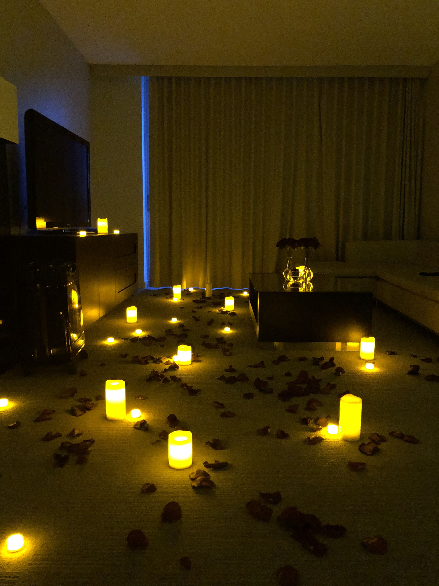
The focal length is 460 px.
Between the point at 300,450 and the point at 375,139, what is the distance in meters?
4.67

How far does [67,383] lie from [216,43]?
3655mm

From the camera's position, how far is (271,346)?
2878mm

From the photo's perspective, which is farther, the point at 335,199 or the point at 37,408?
the point at 335,199

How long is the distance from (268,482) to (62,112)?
13.2 ft

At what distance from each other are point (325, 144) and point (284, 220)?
98cm

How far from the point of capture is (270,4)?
12.1 ft

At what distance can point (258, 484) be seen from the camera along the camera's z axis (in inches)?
54.5

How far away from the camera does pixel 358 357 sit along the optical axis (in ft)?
8.94

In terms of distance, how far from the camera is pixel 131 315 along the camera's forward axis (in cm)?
365

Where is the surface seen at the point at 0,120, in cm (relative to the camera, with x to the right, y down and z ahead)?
(-132, -104, 277)

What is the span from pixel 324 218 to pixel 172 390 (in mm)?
3818

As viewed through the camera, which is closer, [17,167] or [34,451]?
[34,451]

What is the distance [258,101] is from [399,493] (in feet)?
15.9

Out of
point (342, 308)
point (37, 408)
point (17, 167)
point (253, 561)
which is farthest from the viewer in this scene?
point (17, 167)

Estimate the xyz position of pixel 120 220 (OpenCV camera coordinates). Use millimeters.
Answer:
(-1187, -873, 5496)

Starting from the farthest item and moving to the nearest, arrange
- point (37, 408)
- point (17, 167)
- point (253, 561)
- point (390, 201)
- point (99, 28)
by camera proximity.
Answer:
point (390, 201), point (99, 28), point (17, 167), point (37, 408), point (253, 561)

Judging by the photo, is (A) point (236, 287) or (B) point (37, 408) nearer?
(B) point (37, 408)

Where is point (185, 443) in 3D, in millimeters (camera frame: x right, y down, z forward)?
(-108, 474, 1446)

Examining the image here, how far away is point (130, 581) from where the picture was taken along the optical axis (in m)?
1.00

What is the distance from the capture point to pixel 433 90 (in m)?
5.00

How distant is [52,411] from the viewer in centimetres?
187

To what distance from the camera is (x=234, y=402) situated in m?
2.03
